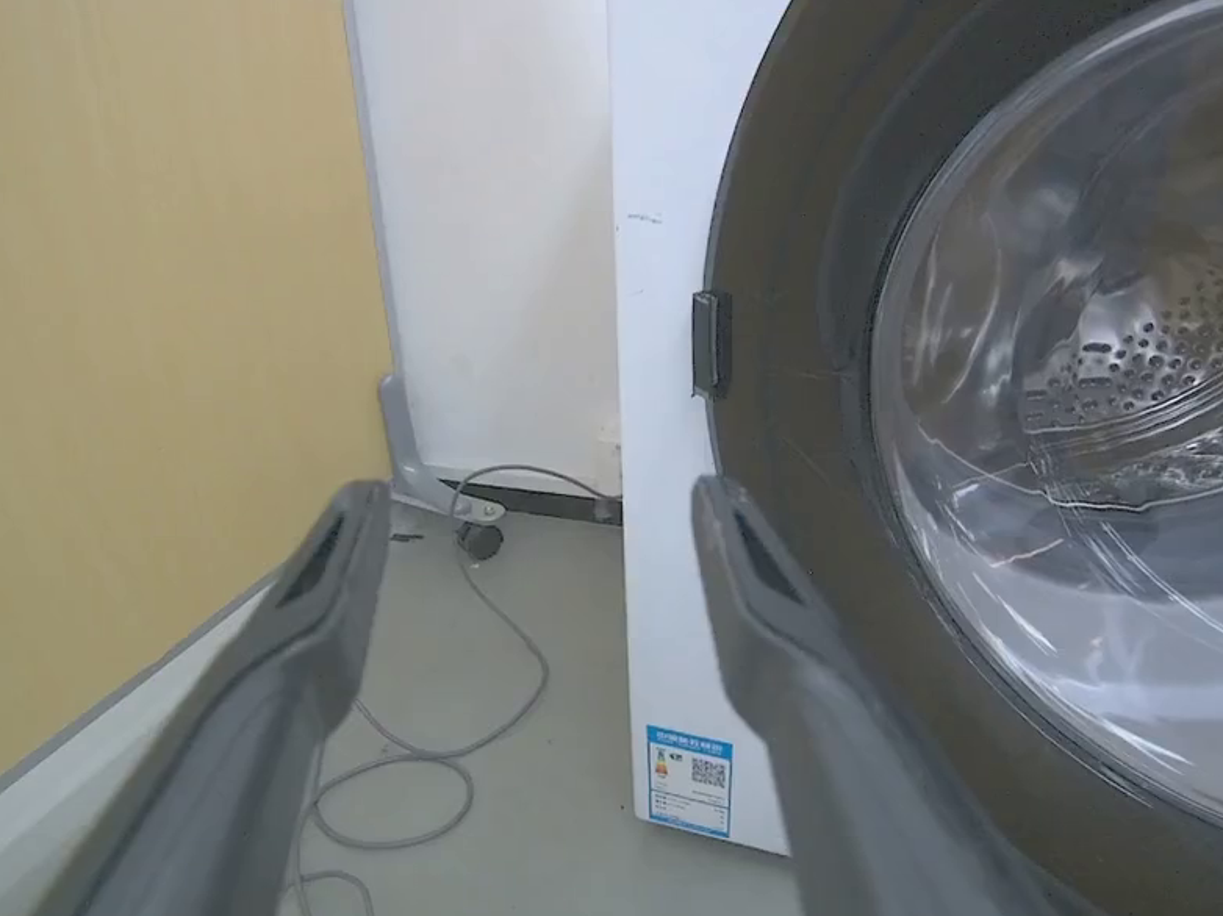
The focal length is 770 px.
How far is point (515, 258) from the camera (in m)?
1.089
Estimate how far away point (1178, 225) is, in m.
0.390
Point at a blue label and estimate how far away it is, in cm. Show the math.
Position in the image: (687, 779)
Edges: (646, 779), (732, 783)
Size in the image = √((732 - 646)² + (783 - 779)²) = 86 px
Actual size ≈ 7.1 cm
Depth = focal length · actual size / size in the image = 770 · 7.1 / 86 = 63.6 cm
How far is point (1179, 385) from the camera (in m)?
0.425
